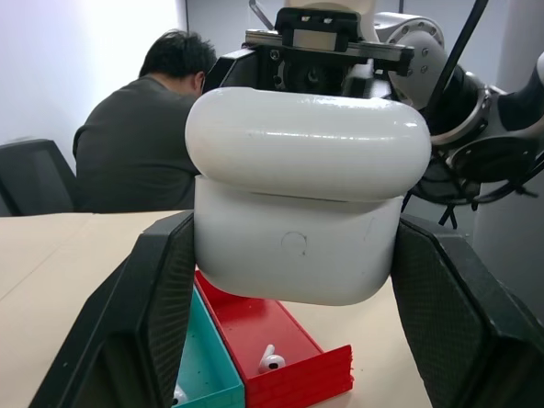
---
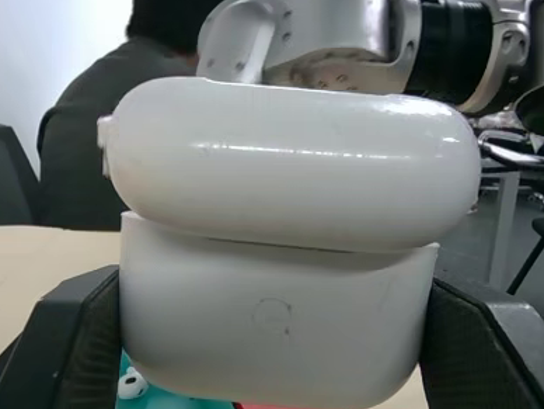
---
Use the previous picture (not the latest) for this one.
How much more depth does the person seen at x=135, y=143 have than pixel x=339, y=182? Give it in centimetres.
approx. 81.7 centimetres
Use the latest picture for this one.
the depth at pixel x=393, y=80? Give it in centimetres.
approx. 27.8 centimetres
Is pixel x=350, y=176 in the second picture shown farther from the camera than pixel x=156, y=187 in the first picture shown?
nope
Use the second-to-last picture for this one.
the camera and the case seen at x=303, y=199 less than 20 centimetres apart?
yep
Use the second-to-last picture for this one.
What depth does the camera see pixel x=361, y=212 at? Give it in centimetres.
approx. 8.5 centimetres
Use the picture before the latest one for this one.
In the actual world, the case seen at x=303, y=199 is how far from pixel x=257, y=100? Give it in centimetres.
approx. 2.5 centimetres
